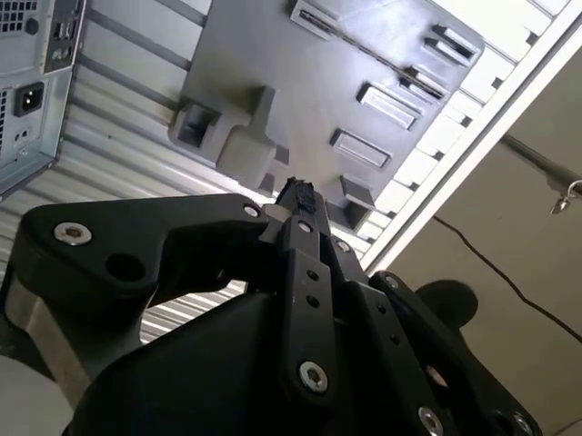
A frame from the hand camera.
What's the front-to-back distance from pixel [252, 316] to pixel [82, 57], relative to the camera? That's about 23.2 cm.
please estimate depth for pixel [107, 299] About 6.2 cm.
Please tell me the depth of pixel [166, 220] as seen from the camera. I'd say 8.6 cm.
